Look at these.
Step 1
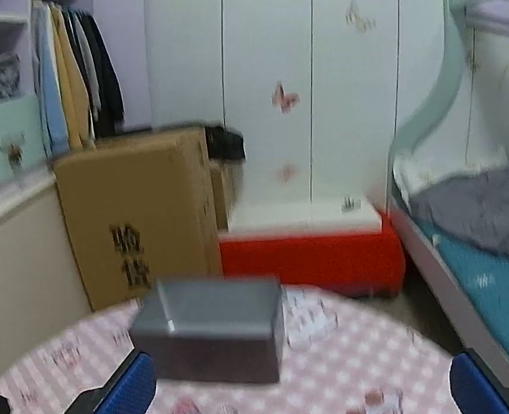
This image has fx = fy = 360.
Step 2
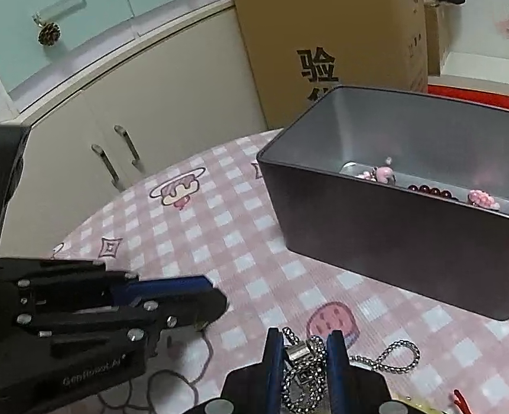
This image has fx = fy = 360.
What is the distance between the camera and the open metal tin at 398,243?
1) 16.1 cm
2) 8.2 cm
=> 1
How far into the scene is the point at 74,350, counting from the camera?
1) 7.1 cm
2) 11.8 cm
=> 2
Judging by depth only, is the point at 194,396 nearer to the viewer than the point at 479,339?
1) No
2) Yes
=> 1
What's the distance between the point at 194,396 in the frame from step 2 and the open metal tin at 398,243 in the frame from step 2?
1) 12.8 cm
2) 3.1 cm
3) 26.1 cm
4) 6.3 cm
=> 1
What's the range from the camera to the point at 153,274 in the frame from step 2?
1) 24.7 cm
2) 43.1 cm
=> 1
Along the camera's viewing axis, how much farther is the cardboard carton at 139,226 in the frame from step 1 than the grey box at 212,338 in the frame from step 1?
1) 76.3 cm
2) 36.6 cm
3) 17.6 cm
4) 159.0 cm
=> 1
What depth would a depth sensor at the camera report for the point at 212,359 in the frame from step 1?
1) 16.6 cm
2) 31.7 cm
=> 2
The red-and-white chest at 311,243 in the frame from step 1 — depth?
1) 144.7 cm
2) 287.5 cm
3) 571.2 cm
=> 1
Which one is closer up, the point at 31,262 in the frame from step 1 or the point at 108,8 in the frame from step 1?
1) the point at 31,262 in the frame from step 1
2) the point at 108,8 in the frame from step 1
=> 1
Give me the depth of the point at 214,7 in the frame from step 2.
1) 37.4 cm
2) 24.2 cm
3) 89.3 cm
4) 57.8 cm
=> 3
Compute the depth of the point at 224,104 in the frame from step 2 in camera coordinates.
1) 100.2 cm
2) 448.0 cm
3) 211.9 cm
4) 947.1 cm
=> 1
